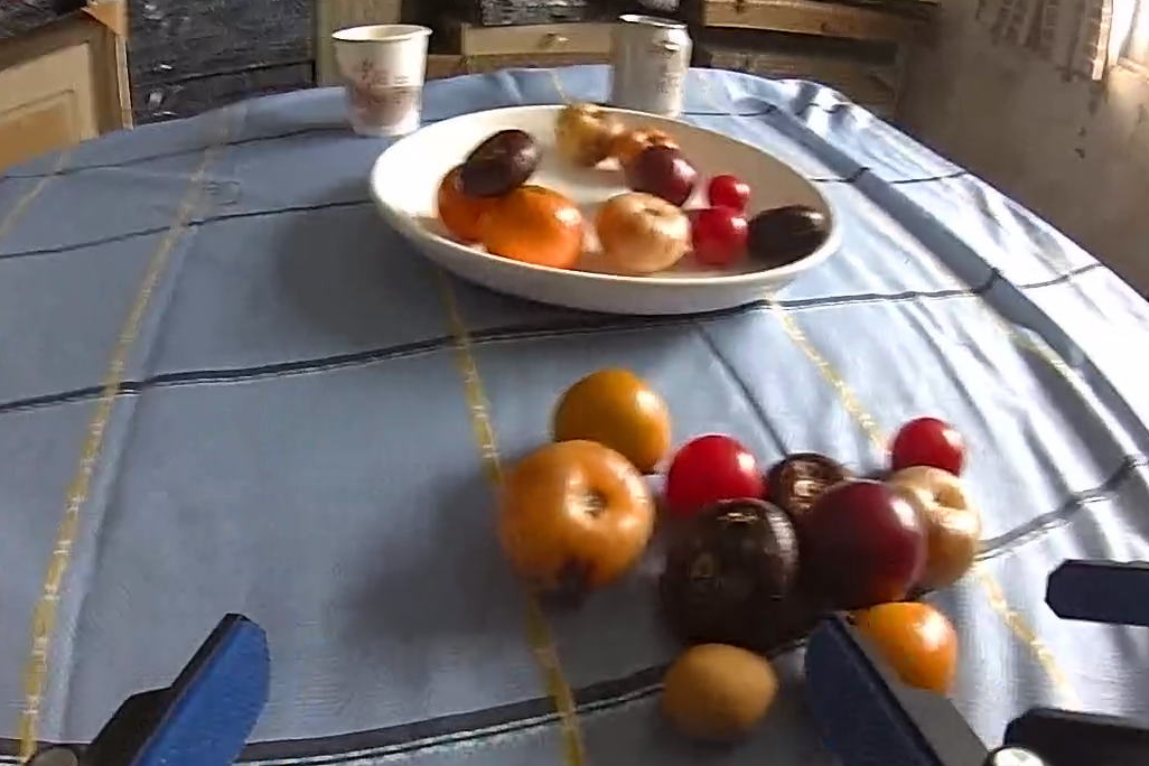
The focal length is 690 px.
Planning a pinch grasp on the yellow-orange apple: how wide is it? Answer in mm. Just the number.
44
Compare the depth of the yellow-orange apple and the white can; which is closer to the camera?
yellow-orange apple
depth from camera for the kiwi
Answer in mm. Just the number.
154
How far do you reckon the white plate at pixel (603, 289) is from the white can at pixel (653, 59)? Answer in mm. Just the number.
354
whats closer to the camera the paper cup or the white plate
white plate
